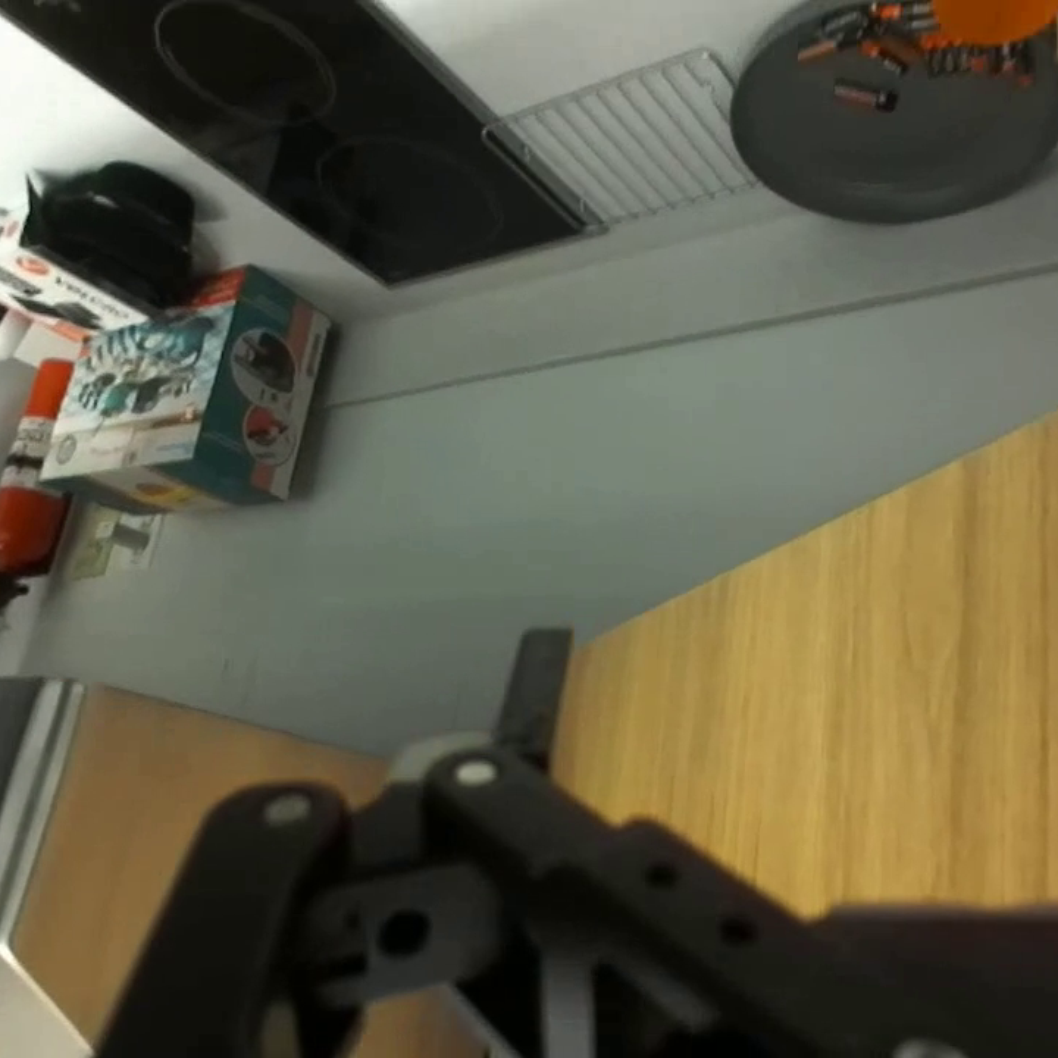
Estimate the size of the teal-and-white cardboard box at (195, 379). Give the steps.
Real size ≈ 29.5 cm
Endpoints: (157, 509), (226, 274)
Apparent size = sqrt((226 - 157)^2 + (509 - 274)^2) = 245 px
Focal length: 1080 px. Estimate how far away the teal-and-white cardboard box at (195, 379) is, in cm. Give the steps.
Distance = focal length * real size / apparent size = 1080 * 29.5 / 245 = 130.0 cm
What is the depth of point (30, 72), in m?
0.97
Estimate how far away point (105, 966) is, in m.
0.35
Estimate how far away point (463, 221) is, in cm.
109.6
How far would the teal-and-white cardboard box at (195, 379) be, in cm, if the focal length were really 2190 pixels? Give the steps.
Distance = focal length * real size / apparent size = 2190 * 29.5 / 245 = 263.7 cm
